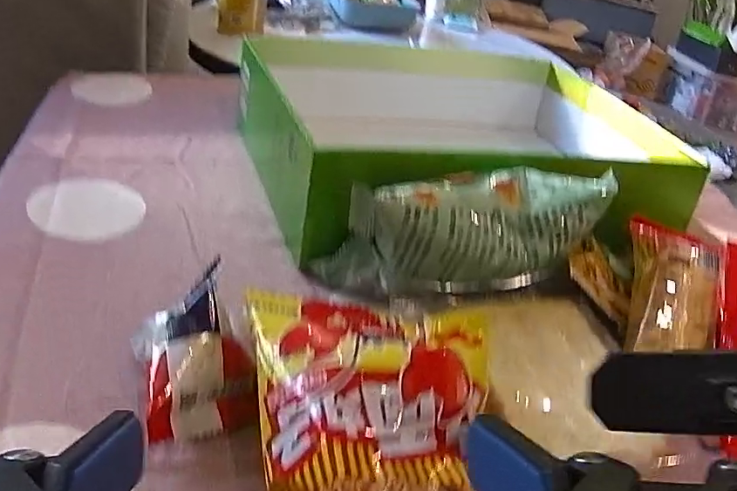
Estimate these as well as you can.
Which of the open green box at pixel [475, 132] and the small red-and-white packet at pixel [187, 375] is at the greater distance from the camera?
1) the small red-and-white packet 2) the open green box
2
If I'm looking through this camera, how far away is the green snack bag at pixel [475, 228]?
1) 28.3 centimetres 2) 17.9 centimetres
1
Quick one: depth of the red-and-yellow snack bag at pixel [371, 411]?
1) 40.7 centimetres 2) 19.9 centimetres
2
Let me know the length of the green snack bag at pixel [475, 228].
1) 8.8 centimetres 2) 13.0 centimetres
2
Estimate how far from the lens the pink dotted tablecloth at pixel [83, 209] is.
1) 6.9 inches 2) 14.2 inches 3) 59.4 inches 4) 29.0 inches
2
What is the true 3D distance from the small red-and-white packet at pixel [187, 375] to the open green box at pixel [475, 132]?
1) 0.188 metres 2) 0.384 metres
2
